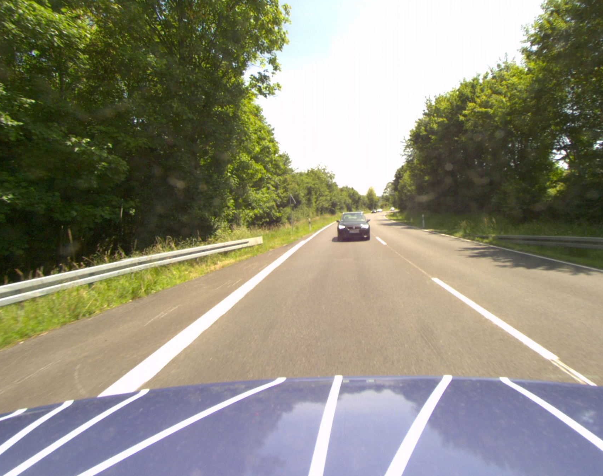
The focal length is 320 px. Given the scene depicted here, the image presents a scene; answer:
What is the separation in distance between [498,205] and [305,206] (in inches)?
1178

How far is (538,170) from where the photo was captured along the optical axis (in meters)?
17.2

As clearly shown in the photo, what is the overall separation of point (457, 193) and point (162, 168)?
27.9 m

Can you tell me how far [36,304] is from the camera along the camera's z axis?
601cm

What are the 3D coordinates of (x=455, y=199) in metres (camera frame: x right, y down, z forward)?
(16.32, -4.09, 31.99)

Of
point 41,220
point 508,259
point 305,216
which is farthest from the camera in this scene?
point 305,216

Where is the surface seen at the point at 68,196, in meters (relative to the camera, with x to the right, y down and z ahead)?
(-7.37, -1.38, 11.32)

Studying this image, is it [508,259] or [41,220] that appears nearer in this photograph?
[508,259]

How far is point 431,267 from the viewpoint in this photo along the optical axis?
9.11 meters

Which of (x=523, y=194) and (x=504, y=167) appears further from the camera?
(x=504, y=167)

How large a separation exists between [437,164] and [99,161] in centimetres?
2860

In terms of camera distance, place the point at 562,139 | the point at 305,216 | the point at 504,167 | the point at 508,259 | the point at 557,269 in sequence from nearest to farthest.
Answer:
the point at 557,269
the point at 508,259
the point at 562,139
the point at 504,167
the point at 305,216

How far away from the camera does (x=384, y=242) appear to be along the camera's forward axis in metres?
17.1

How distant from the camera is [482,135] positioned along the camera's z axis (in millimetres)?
20849

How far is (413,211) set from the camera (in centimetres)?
5090

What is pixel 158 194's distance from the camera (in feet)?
47.0

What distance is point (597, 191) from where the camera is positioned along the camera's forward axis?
1209cm

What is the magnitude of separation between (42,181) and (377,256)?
11.0 metres

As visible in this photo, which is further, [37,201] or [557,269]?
[37,201]

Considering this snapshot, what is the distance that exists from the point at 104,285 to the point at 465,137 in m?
26.7

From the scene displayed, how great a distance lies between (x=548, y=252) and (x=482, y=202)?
16.0 metres

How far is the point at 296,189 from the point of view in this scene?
4331 centimetres

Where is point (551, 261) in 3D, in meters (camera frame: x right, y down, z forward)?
(7.50, 0.72, 8.89)
